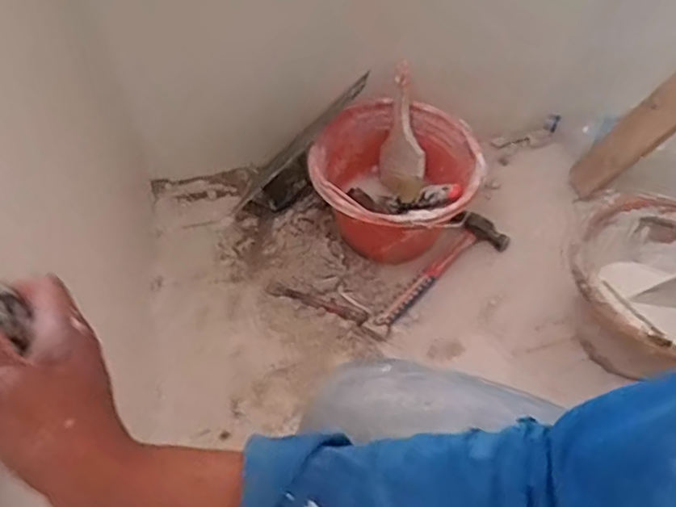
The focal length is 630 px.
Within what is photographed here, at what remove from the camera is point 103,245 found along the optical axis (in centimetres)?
102.8

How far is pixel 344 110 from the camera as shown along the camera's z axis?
1.01 metres

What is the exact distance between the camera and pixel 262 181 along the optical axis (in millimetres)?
1087

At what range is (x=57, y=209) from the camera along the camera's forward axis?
101.6 centimetres

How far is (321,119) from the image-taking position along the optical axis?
1030mm

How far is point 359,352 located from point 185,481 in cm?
59.5

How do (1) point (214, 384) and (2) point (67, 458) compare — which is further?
(1) point (214, 384)

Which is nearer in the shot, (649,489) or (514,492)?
(649,489)

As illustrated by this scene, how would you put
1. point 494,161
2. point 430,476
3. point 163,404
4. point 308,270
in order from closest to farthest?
point 430,476, point 163,404, point 308,270, point 494,161

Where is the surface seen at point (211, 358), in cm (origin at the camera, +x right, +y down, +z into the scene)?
(-18.3, 15.2, 90.5)

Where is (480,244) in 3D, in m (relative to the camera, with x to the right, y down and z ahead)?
(0.232, -0.015, 1.020)

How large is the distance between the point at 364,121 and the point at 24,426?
805 mm

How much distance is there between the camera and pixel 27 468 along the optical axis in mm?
300

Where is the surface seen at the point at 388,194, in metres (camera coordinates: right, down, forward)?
(0.083, -0.095, 1.020)

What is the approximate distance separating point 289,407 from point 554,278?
0.45m

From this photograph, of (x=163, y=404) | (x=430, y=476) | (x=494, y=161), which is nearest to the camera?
(x=430, y=476)

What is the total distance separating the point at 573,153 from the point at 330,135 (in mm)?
436

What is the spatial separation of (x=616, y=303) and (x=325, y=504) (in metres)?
0.55

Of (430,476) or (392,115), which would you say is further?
(392,115)

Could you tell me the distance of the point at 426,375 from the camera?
1.715 feet

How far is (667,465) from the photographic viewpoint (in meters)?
0.25

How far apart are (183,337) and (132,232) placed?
218mm

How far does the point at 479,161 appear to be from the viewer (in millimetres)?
918
